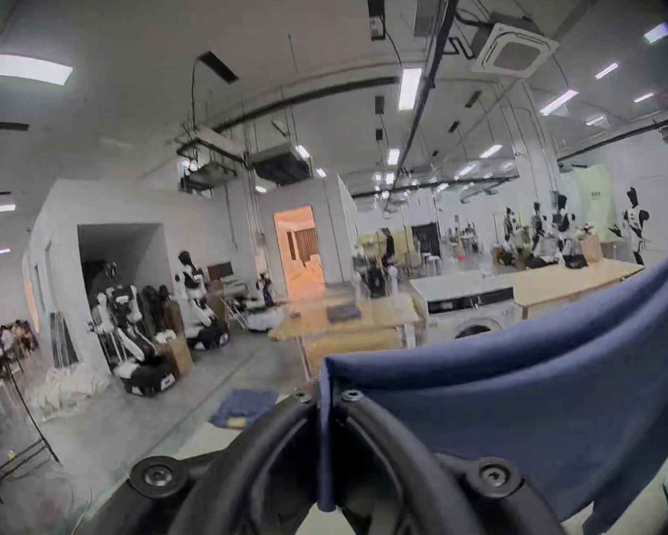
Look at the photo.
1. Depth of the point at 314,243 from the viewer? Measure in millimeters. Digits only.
6515
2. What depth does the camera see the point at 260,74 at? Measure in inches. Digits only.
149.6
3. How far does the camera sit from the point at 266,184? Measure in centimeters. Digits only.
631.3
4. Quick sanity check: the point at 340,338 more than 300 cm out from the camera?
no
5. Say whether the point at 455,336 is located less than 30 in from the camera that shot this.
no
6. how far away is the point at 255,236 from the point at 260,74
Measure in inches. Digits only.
159.6
